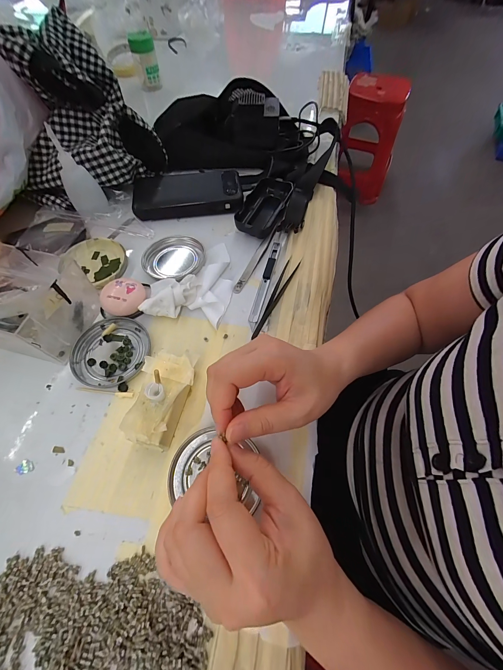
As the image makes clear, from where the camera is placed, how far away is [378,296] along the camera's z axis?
1735mm

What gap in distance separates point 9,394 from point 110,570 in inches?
7.53

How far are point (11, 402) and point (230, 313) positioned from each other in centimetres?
23.7

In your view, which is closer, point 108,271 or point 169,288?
point 169,288

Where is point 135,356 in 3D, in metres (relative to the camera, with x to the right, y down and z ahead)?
(-0.124, 0.023, 0.285)

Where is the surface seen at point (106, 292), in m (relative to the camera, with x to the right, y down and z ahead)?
(-0.162, -0.047, 0.298)

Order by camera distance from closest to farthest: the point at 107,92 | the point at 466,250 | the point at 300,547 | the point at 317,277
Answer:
the point at 300,547
the point at 317,277
the point at 107,92
the point at 466,250

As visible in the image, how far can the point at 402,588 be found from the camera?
26.4 cm

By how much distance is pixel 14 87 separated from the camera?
32.6 centimetres

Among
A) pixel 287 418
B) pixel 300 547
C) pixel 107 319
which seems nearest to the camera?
pixel 300 547

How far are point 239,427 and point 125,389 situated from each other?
14.8 centimetres

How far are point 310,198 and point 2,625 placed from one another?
0.53 meters

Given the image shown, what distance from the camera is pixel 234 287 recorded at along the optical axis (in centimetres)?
33.2

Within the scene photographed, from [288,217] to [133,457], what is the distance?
337mm

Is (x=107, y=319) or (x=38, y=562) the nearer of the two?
(x=38, y=562)

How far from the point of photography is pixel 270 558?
0.14m

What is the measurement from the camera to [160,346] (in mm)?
293

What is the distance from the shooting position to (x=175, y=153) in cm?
42.6

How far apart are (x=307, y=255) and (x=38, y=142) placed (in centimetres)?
40.0

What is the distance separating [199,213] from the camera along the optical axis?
0.39 meters

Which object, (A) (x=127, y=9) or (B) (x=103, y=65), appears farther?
(A) (x=127, y=9)

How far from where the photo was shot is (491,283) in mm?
230

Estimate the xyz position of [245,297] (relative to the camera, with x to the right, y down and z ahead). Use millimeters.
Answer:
(-7, -45, 323)
